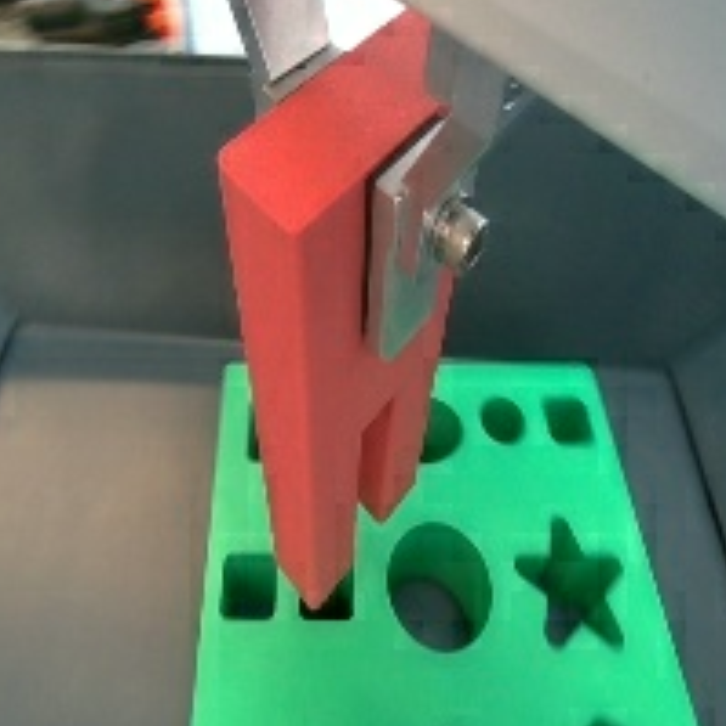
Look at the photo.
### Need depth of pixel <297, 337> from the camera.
~12.8 cm.

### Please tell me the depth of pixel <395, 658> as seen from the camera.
~26.8 cm.

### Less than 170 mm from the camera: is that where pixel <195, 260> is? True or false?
False.

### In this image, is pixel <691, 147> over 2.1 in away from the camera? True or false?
True.

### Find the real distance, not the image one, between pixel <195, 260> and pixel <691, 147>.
~36.3 cm.

